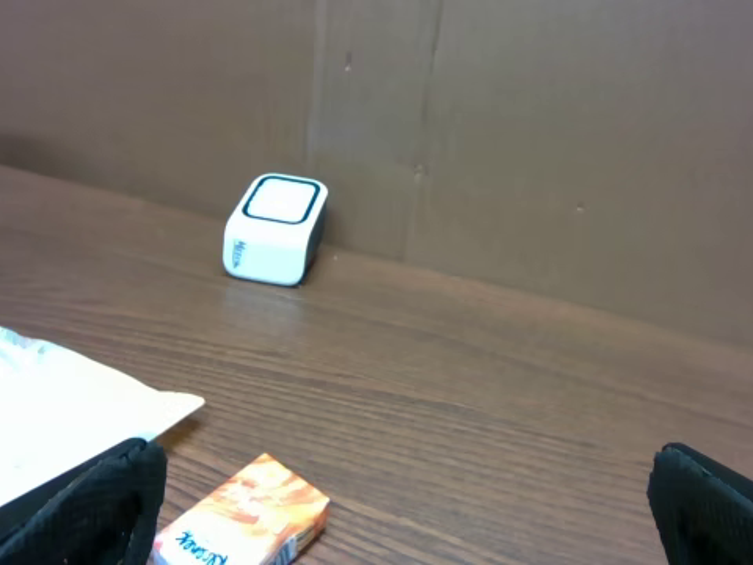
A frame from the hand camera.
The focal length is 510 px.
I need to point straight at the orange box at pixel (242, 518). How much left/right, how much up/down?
Left 8.5 cm; down 14.5 cm
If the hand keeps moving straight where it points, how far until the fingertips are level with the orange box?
11.1 cm
